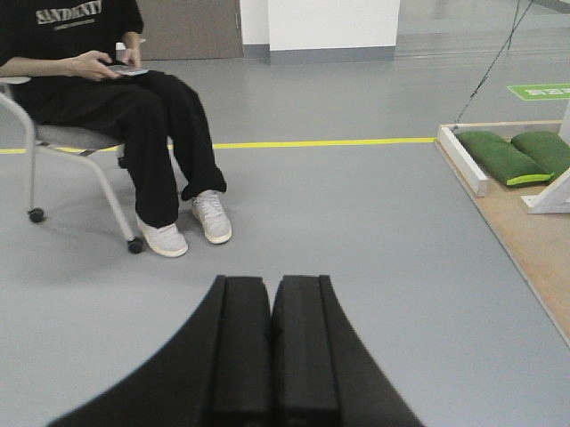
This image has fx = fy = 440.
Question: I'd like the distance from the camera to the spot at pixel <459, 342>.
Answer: Around 46.0 inches

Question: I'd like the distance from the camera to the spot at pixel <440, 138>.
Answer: Around 83.9 inches

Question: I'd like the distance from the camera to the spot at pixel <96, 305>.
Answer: Around 52.9 inches

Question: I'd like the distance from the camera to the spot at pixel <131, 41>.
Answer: Around 58.6 inches

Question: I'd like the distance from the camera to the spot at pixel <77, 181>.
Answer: Around 78.8 inches

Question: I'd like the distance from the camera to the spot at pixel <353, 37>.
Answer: Around 131.3 inches

